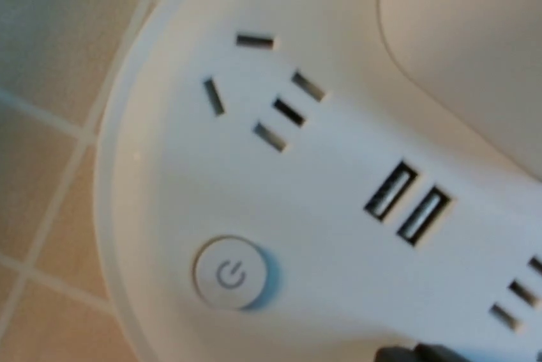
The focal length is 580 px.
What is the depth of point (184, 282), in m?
0.124
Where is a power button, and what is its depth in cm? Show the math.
Location: (230, 266)
Endpoints: (193, 273), (267, 273)
Size in the image = 267 − 193 = 74 px
Physical size ≈ 1.5 cm
Distance from the camera = focal length × physical size ÷ size in the image = 580 × 1.5 ÷ 74 = 11.8 cm
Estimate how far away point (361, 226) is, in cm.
12.3
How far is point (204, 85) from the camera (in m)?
0.120
